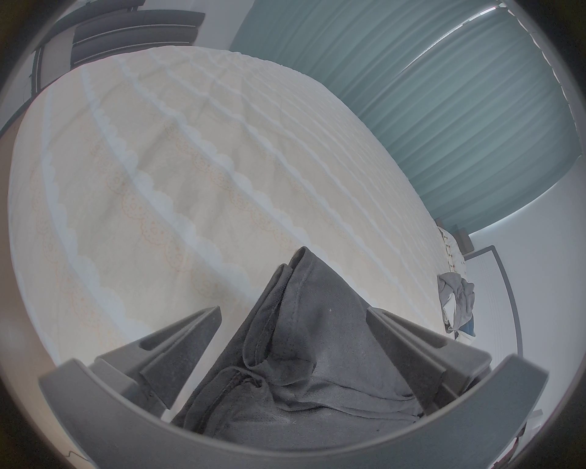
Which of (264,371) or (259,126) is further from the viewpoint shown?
(259,126)

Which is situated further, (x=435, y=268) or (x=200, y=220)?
(x=435, y=268)

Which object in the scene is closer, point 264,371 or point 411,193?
point 264,371

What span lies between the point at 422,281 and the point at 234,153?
0.52m

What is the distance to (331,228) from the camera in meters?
0.21

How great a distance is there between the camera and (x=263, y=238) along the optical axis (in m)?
0.15

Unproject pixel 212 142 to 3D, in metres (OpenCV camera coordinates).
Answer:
(-0.090, -0.105, 0.155)

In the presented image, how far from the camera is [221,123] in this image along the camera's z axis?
17.3 cm

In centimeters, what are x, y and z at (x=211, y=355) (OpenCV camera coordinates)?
(-5.6, 8.4, 8.6)

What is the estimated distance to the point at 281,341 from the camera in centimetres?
10.7

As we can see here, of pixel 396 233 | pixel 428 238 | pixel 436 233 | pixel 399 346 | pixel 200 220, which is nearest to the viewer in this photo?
pixel 399 346

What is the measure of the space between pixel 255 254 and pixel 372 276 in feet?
0.59

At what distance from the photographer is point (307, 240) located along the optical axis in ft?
0.58

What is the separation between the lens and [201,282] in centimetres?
10.4

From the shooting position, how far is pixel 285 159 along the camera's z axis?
21.4 cm

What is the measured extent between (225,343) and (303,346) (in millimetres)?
61

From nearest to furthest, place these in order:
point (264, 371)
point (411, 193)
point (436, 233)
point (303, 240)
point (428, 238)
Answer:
point (264, 371)
point (303, 240)
point (428, 238)
point (411, 193)
point (436, 233)

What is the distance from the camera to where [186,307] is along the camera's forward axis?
91 mm

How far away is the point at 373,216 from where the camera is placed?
30.0 cm

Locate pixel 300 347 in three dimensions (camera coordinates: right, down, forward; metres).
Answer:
(0.007, 0.090, 0.110)

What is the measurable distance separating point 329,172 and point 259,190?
156 millimetres

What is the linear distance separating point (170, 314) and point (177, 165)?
13.0 centimetres

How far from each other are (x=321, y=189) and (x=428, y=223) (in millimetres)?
950
